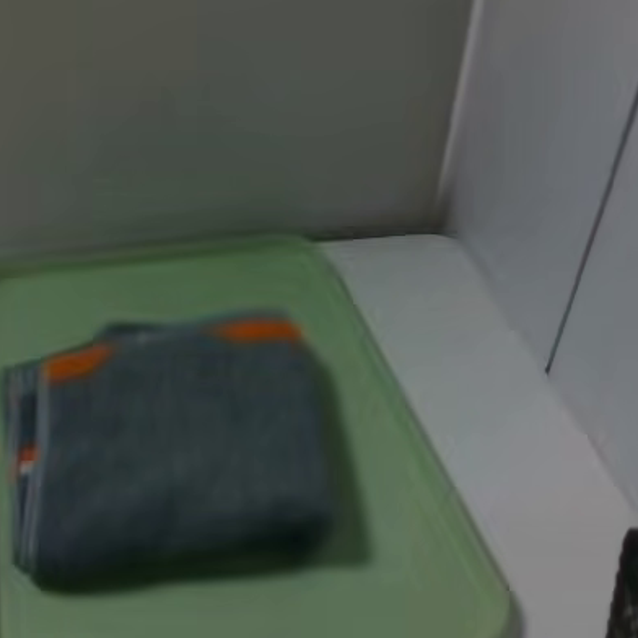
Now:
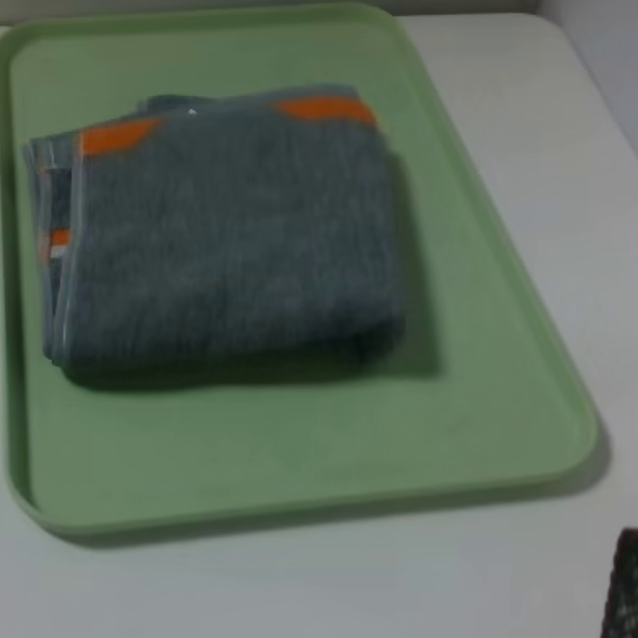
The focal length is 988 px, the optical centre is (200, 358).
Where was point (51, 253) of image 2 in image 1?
[19, 470]
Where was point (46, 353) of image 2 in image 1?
[15, 563]
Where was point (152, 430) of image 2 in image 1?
[113, 628]
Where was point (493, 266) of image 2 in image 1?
[413, 460]
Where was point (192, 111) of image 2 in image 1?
[142, 338]
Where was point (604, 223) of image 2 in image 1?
[508, 417]
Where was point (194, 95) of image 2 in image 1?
[145, 319]
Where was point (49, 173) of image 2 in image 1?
[17, 399]
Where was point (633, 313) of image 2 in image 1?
[538, 497]
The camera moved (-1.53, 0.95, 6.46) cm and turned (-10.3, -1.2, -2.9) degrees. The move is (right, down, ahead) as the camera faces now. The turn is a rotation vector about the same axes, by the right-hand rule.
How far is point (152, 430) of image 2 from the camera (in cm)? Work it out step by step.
Match in image 1: (113, 628)
Lens distortion: small
Without the rotation = (113, 628) rotated by (10.3, 1.2, 2.9) degrees = (128, 440)
Parallax in x = 128 − 152 = -24 px
Pixels from centre = 128 − 200 = -72 px
Depth = (focal length × move right − pixels from centre × move ahead) / parallax = (988 × (-1.53) − (-72) × 6.46) / (-24) = (-1511.64 − (-465.12)) / (-24) = -1046.52 / (-24) = 43.6 cm
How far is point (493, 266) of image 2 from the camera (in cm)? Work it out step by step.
Match in image 1: (413, 460)
Lens distortion: small
Without the rotation = (413, 460) rotated by (10.3, 1.2, 2.9) degrees = (433, 293)
Parallax in x = 433 − 493 = -60 px
Pixels from centre = 433 − 200 = 233 px
Depth = (focal length × move right − pixels from centre × move ahead) / parallax = (988 × (-1.53) − 233 × 6.46) / (-60) = (-1511.64 − 1505.18) / (-60) = -3016.82 / (-60) = 50.3 cm
